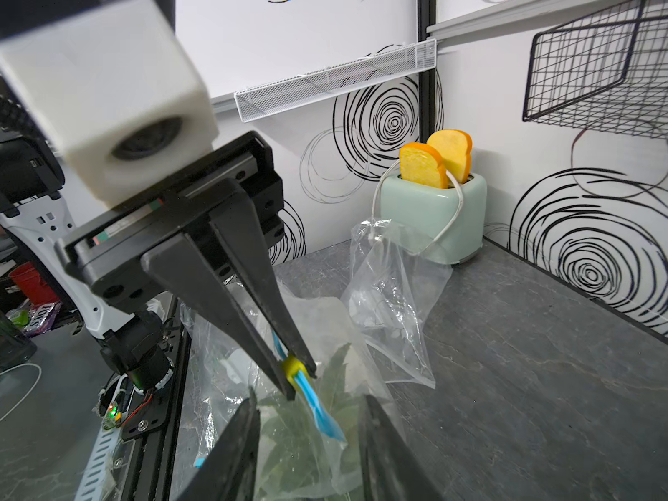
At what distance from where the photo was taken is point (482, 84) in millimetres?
620

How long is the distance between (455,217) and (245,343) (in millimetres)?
524

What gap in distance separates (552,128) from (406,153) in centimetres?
24.1

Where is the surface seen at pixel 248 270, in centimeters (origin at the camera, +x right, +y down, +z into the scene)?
(-3.7, 0.8, 11.7)

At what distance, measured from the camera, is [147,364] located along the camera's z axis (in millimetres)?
448

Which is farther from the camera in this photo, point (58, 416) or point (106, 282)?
point (58, 416)

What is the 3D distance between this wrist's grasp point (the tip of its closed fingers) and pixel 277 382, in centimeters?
2.5

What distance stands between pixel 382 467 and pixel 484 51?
0.729 meters

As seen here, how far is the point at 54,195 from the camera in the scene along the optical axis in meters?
0.325

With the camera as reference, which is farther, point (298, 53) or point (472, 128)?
point (472, 128)

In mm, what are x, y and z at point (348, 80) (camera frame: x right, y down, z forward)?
(30, -365, 650)

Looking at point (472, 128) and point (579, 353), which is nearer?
point (579, 353)

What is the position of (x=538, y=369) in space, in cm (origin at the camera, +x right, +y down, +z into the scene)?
(28.8, 15.8, 42.7)

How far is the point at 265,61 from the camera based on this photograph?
2.005ft

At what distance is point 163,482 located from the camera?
0.362 m

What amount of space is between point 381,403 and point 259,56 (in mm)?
680

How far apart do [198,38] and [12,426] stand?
77.7cm

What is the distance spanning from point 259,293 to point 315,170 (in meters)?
0.678

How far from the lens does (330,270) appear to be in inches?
27.42

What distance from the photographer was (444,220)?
1.866 feet

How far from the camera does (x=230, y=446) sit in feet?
0.221

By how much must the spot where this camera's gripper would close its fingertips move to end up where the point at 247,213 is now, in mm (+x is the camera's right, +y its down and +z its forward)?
(-30, -65, 25)

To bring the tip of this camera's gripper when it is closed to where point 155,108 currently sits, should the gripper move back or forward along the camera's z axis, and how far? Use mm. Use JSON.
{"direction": "back", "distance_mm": 42}

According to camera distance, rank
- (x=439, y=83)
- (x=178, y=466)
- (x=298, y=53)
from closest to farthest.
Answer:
(x=178, y=466) → (x=298, y=53) → (x=439, y=83)

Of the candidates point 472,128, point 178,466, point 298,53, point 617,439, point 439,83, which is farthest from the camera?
point 439,83

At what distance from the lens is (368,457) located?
0.280 feet

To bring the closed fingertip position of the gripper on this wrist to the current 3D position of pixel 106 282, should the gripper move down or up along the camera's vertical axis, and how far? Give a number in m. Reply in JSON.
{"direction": "up", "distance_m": 0.038}
